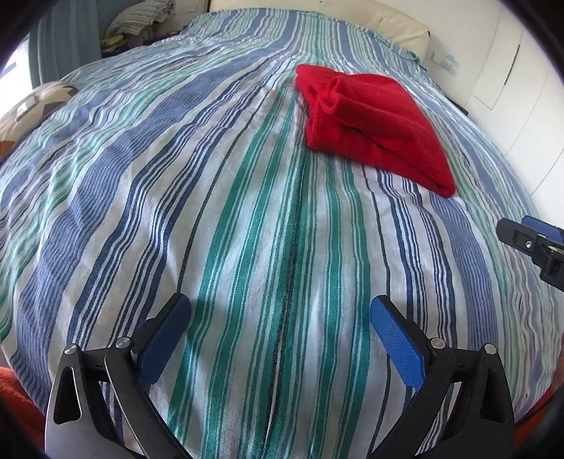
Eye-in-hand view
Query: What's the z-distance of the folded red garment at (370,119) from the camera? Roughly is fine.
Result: Depth: 17 centimetres.
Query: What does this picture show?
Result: A piece of red fabric lies on a wide striped cloth that looks like a bedspread, with dark gripper fingers reaching in from the edges.
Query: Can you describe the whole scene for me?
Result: A large surface, apparently a bed, is covered with a rumpled cloth striped in blue, green and white. A bundled piece of red fabric lies toward the far end, and more patterned fabric is visible near the edges of the view. Two dark gripper fingers reach in from the bottom, with part of another dark mechanical piece at the right.
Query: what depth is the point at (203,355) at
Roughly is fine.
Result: Around 9 centimetres.
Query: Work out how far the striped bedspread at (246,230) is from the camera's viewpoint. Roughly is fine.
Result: The depth is 13 centimetres.
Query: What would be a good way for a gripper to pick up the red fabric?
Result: Pinch a raised fold and lift gently.
